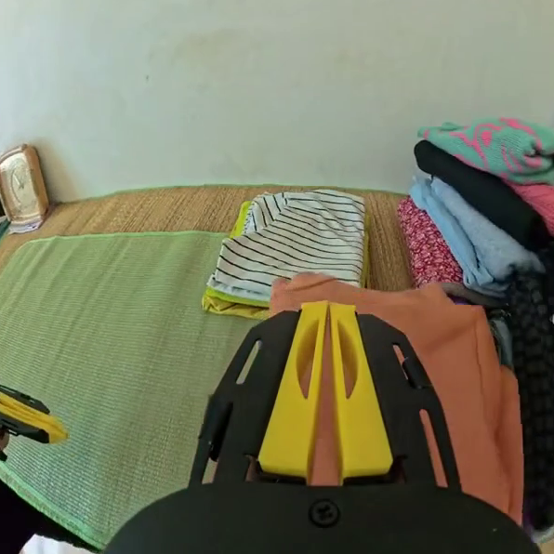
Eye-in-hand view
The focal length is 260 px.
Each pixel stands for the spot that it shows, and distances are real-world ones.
pixel x=332, y=233 distance from pixel x=157, y=151 - 670 mm
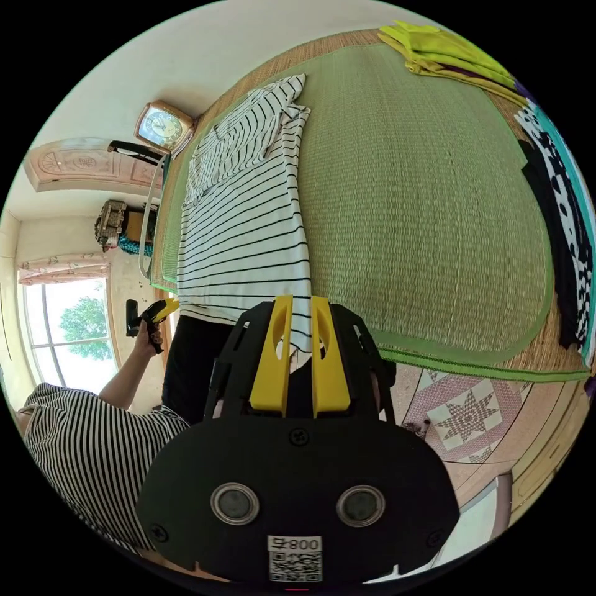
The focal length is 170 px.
pixel x=364, y=307 distance from pixel x=401, y=176 - 163 mm
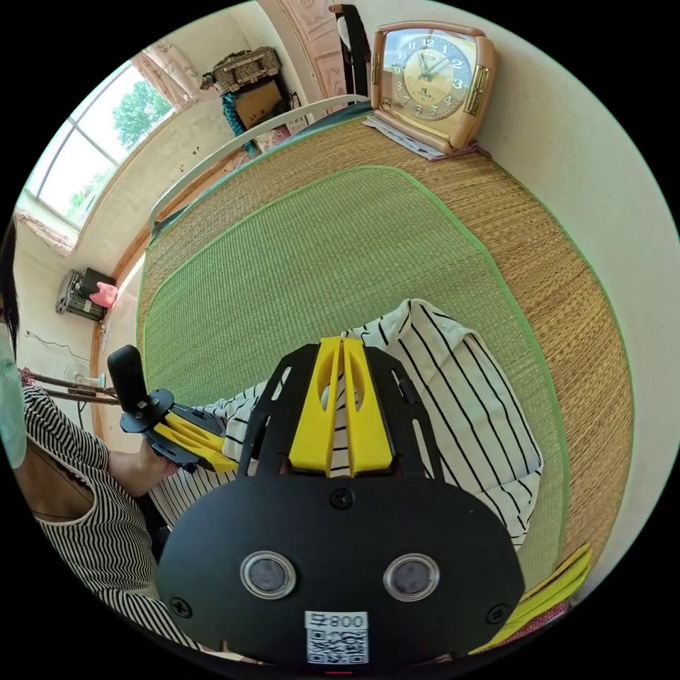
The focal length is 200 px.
pixel x=450, y=230 distance from pixel x=241, y=351 - 365 mm
